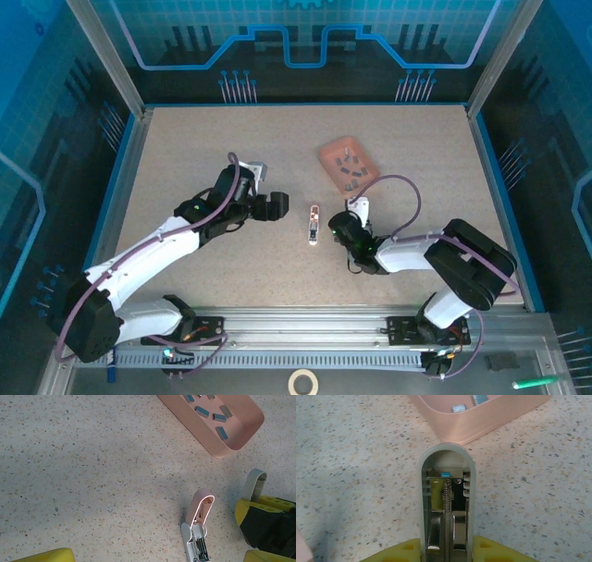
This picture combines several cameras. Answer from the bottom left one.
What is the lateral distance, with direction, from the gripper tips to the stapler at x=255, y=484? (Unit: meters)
0.136 meters to the right
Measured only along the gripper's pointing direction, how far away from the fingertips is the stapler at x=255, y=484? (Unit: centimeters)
17.5 centimeters
